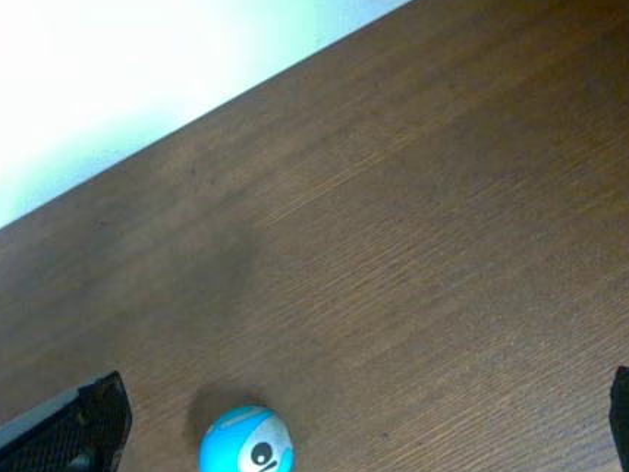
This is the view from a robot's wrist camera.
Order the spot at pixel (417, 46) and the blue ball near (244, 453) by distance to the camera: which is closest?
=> The blue ball near (244, 453).
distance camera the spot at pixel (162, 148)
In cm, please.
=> About 47.6 centimeters.
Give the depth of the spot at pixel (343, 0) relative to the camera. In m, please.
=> About 0.441 meters.
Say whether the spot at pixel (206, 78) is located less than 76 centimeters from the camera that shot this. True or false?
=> True.
